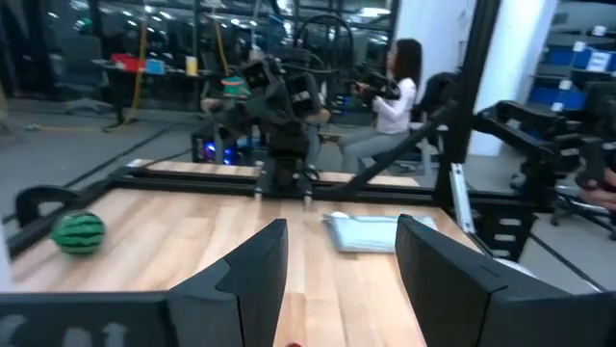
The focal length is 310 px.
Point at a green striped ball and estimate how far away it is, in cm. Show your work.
Location: (78, 231)
Edges: (77, 211), (77, 254)
Span in pixels = 254 - 211 = 43 px
Real span ≈ 6.1 cm
Distance from the camera = focal length * real span / span in pixels = 310 * 6.1 / 43 = 44.0 cm
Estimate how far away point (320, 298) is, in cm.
41.2
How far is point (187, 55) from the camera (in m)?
3.939
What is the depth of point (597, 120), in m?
0.591
